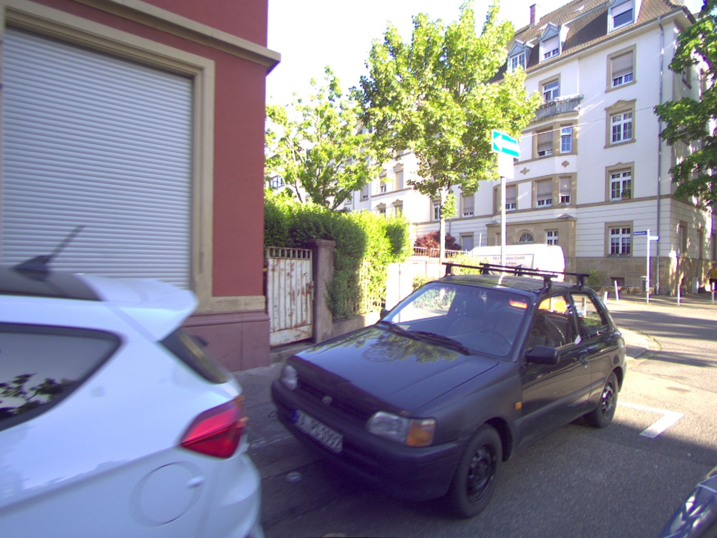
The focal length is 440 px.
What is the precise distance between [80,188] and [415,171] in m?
13.2

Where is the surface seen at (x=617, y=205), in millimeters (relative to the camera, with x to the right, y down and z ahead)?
(14779, -3508, 25529)

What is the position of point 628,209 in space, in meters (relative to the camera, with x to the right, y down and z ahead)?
(15.09, -3.22, 25.01)

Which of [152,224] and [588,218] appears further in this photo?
[588,218]

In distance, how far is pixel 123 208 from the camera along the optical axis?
16.1 ft

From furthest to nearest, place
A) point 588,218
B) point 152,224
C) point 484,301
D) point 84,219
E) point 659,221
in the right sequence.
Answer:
point 588,218 > point 659,221 > point 152,224 > point 84,219 > point 484,301

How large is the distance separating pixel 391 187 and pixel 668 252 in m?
24.5

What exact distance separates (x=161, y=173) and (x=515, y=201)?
29057 millimetres

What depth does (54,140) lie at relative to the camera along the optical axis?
4486mm

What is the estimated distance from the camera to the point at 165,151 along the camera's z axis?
5208mm

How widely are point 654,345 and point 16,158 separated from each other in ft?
34.4

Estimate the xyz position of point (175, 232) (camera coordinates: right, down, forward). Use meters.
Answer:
(-2.20, -0.42, 5.32)

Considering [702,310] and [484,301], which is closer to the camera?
[484,301]

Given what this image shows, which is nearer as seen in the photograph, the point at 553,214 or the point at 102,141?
the point at 102,141

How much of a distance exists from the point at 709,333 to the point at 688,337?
923 millimetres

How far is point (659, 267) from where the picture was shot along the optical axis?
929 inches

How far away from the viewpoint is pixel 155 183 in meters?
5.14

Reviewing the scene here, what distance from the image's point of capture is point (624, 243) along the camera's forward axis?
83.5 feet

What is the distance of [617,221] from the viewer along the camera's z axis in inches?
1005

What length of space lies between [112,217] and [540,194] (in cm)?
2874

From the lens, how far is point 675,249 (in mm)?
23377

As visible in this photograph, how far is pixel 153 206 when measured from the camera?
510 centimetres

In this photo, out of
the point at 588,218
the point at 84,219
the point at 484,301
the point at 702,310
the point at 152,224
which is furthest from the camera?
the point at 588,218
